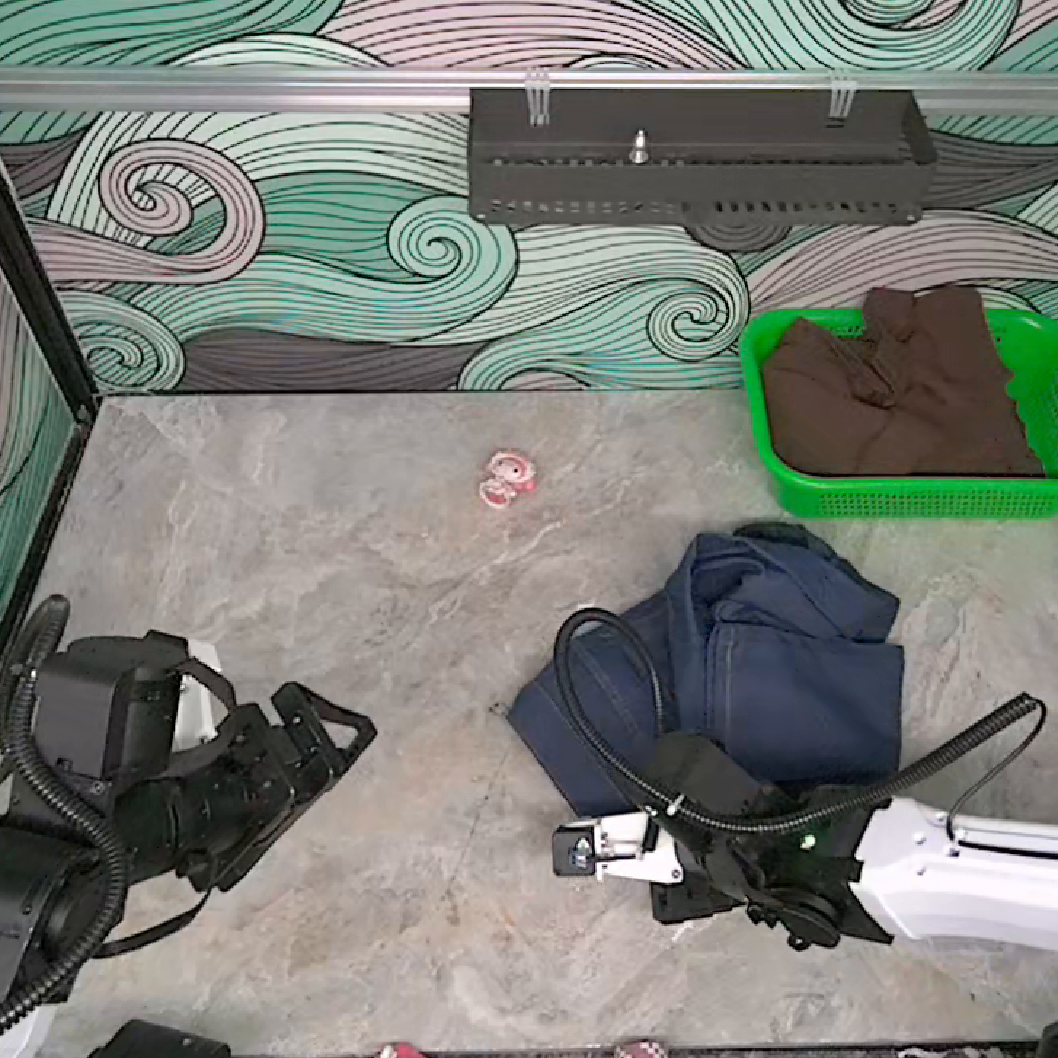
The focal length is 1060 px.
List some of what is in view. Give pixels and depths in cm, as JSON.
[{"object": "small pink white toy", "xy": [508, 475], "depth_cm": 113.3}, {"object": "horizontal aluminium back rail", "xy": [955, 90], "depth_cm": 99.2}, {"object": "brown folded trousers", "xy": [926, 386], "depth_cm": 116.1}]
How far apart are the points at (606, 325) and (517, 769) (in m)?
0.53
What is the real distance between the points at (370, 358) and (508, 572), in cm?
33.3
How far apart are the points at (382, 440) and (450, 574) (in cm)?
20.9
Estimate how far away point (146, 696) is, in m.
0.52
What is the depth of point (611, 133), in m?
0.96
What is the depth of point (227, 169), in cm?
107.3
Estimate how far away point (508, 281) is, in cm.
118.4
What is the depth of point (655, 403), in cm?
125.5
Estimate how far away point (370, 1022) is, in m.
0.80
